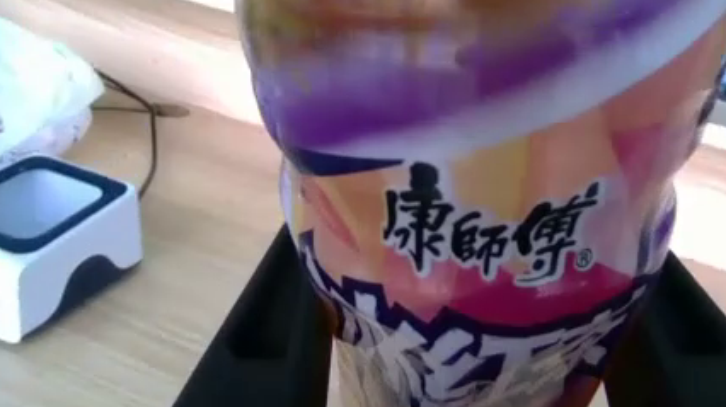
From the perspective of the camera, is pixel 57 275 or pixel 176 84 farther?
pixel 176 84

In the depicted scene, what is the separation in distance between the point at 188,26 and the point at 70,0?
0.635 feet

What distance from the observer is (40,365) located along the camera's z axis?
0.360 m

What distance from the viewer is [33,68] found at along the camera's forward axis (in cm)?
64.7

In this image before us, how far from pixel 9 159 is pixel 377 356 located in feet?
1.746

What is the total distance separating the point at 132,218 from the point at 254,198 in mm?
177

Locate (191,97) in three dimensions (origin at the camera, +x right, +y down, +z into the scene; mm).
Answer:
(-233, -146, 801)

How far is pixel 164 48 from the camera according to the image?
0.792m

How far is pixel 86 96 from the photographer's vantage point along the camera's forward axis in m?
0.612

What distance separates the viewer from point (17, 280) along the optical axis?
1.111 ft

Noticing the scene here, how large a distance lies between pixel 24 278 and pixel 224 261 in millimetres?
163

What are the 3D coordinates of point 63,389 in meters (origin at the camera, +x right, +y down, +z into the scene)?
(-0.175, 0.110, 0.348)

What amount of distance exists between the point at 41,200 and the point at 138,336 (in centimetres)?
11.0

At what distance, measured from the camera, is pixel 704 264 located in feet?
1.995

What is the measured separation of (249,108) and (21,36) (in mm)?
256

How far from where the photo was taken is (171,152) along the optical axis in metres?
0.654

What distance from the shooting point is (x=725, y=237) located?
0.592m

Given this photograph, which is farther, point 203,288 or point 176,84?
point 176,84

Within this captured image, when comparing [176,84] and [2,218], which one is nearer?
[2,218]

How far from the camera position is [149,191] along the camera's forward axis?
0.568 metres

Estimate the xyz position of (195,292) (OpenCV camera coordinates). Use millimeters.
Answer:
(-126, 68, 443)
